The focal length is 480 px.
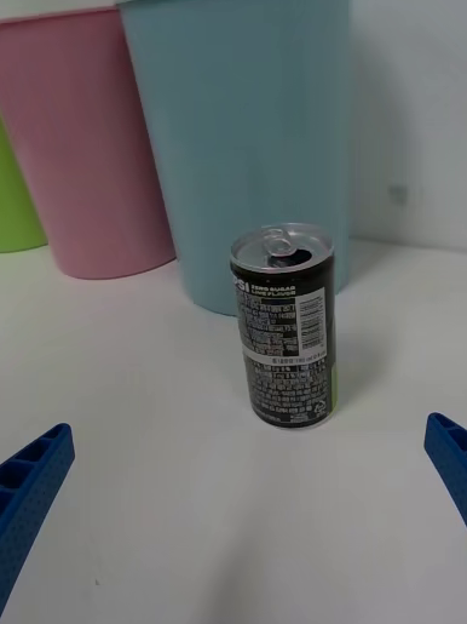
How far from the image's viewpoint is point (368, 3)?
356 millimetres

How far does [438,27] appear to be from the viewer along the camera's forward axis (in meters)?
0.34

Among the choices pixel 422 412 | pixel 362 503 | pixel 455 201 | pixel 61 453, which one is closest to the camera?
pixel 61 453

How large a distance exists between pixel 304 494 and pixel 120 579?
0.09m

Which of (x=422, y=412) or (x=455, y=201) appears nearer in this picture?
(x=422, y=412)

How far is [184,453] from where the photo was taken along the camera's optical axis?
265mm

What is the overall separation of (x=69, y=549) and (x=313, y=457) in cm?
12.6

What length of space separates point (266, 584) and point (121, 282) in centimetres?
31.1

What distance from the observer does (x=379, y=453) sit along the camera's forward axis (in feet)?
0.81

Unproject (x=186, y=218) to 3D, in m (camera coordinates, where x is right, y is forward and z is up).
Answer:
(-0.034, 0.346, 0.068)

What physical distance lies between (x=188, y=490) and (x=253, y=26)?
251mm

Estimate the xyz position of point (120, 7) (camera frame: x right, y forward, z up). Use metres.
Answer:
(-0.069, 0.286, 0.187)

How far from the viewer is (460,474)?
11.5cm

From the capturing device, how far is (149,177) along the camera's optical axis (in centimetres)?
41.9

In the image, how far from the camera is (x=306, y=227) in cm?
24.8

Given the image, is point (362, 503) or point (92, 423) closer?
point (362, 503)

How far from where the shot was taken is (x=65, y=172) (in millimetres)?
399

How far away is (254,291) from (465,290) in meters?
0.22

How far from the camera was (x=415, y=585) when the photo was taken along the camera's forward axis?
19.1 centimetres

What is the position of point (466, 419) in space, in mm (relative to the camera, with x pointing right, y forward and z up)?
(128, 258, -59)

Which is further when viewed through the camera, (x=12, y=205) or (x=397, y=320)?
(x=12, y=205)

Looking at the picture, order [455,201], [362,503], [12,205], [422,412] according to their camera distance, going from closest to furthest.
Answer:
1. [362,503]
2. [422,412]
3. [455,201]
4. [12,205]
